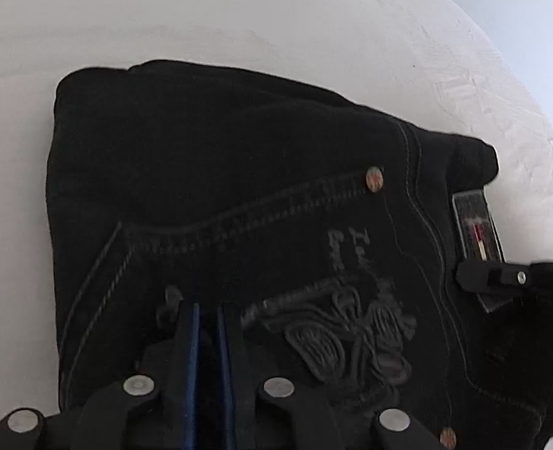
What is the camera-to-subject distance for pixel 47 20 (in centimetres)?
18.5

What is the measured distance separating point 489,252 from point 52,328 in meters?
0.245

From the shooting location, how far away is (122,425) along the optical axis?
2.45 inches

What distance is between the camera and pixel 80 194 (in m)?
0.127

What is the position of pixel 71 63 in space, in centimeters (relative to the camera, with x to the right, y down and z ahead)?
(-11.4, -9.3, 17.8)

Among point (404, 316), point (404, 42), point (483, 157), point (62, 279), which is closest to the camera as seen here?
point (62, 279)

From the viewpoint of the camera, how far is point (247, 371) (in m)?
0.089

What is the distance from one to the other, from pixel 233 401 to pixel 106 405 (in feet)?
0.090

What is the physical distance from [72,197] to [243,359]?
0.286 ft

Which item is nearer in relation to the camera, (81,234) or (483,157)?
(81,234)

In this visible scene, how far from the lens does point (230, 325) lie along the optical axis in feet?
0.354

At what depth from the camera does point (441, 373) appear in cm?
16.4

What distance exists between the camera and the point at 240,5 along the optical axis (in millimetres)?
263

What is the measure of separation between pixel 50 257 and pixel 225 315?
0.076 metres

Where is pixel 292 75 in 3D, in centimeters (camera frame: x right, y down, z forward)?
(1.4, -10.0, 24.2)

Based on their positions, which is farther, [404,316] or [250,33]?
[250,33]

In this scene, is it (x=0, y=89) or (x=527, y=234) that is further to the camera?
(x=527, y=234)

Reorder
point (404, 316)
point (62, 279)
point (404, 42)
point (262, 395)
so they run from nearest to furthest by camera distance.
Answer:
point (262, 395) → point (62, 279) → point (404, 316) → point (404, 42)

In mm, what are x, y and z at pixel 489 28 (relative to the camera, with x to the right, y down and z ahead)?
(920, -768, 1226)

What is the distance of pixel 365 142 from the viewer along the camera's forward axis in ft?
0.601

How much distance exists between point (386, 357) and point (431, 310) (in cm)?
3.9

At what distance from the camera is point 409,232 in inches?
7.24

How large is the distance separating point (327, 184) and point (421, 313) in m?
0.077
